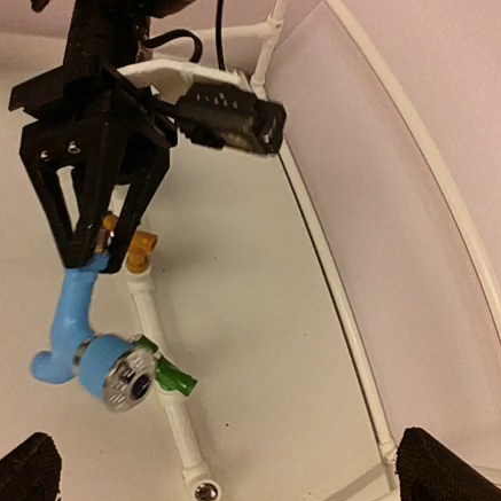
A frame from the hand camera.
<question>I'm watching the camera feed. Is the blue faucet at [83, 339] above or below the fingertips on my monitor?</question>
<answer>In the picture, the blue faucet at [83, 339] is above the fingertips.</answer>
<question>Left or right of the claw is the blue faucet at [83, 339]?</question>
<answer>Left, I think.</answer>
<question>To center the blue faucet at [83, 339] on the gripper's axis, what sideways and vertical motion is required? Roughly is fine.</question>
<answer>The gripper should go 8 centimetres left and 4 centimetres down.</answer>
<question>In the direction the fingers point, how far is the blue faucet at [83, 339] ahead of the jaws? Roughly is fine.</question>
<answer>About 10 centimetres.</answer>
